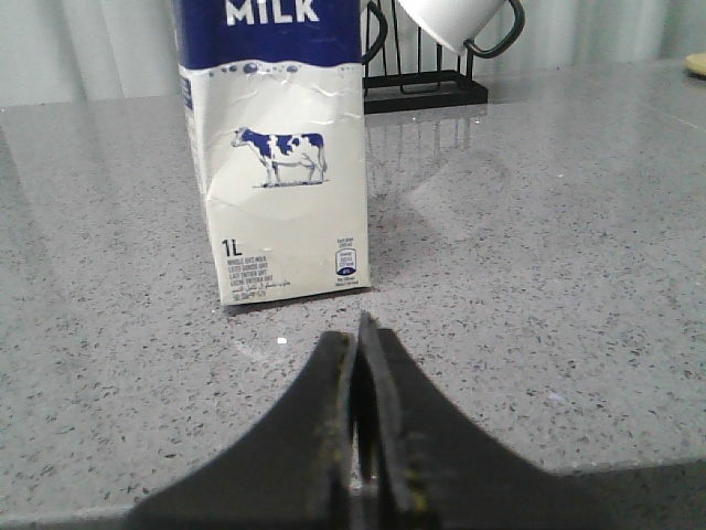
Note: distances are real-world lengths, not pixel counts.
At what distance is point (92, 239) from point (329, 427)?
31.9 centimetres

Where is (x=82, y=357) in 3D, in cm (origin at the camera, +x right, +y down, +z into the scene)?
(-12.0, 5.2, 24.1)

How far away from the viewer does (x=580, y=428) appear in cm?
18.9

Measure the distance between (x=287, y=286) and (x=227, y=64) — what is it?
0.342 feet

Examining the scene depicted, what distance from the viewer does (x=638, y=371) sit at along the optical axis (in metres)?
0.212

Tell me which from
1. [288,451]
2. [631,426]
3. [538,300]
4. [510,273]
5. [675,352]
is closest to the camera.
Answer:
[288,451]

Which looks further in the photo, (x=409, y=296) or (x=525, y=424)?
(x=409, y=296)

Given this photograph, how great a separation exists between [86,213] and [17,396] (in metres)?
0.193

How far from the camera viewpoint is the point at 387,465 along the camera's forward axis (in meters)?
0.070

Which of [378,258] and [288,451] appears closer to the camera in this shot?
[288,451]

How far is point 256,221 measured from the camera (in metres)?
0.244

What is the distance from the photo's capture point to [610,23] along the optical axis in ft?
2.480

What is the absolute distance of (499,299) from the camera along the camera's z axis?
0.260 meters

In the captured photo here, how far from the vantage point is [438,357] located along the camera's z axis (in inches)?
8.90

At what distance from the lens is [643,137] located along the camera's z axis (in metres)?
0.458

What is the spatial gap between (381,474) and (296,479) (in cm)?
1.6

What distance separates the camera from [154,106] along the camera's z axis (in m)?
0.677

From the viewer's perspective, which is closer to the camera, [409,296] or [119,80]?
[409,296]

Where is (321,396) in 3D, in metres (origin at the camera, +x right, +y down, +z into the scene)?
(-0.005, 0.025, 0.088)

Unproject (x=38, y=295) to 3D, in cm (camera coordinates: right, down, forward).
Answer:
(-16.8, 2.9, 29.0)

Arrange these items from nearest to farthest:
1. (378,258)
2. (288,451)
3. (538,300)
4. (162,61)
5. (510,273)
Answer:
(288,451), (538,300), (510,273), (378,258), (162,61)

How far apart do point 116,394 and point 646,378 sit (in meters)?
0.208

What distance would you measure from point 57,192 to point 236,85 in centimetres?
27.7
